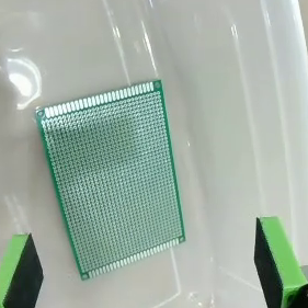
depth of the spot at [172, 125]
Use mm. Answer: 263 mm
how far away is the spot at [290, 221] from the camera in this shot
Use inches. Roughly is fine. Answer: 8 in
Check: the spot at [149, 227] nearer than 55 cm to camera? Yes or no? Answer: yes
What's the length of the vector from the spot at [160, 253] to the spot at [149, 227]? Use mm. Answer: 26 mm
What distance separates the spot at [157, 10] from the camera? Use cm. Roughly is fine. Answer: 24 cm
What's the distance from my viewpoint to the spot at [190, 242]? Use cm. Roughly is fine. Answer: 30 cm
